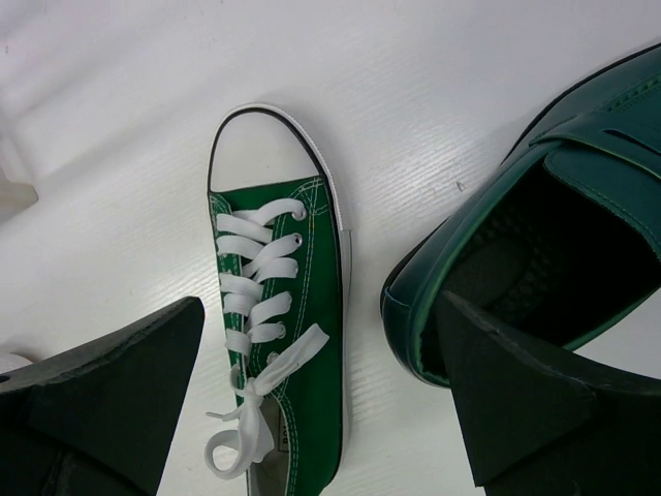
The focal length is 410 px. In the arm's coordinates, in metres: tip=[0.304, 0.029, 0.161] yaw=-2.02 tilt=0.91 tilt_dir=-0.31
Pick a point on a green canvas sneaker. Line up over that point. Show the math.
Green canvas sneaker: pixel (281, 233)
Where the gripper would land: (360, 283)
Gap right in the image ~ -0.040 m
Gap up in the image ~ 0.032 m
Image right, in the arm's axes = (cos(yaw), sin(yaw)) = (cos(-2.02), sin(-2.02)) = (-0.434, -0.901)
Image up, in the arm's axes = (-sin(yaw), cos(yaw)) = (0.901, -0.434)
Move = gap right * image right + gap up * image up = -0.040 * (-0.434, -0.901) + 0.032 * (0.901, -0.434) = (0.046, 0.022) m
Target = tip + move = (0.304, 0.029) + (0.046, 0.022) = (0.350, 0.051) m
Length of the move = sqrt(0.046**2 + 0.022**2) = 0.051 m
Lined up to begin with (within 0.02 m)? 0.051 >= 0.02, so no
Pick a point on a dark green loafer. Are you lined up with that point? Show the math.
Dark green loafer: pixel (552, 248)
Where the gripper would land: (360, 283)
Gap right in the image ~ 0.115 m
Gap up in the image ~ 0.022 m
Image right, in the arm's axes = (cos(yaw), sin(yaw)) = (cos(-2.02), sin(-2.02)) = (-0.434, -0.901)
Image up, in the arm's axes = (-sin(yaw), cos(yaw)) = (0.901, -0.434)
Move = gap right * image right + gap up * image up = 0.115 * (-0.434, -0.901) + 0.022 * (0.901, -0.434) = (-0.030, -0.113) m
Target = tip + move = (0.304, 0.029) + (-0.030, -0.113) = (0.274, -0.084) m
Length of the move = sqrt((-0.030)**2 + (-0.113)**2) = 0.117 m
Lined up (within 0.02 m)? 0.117 >= 0.02, so no
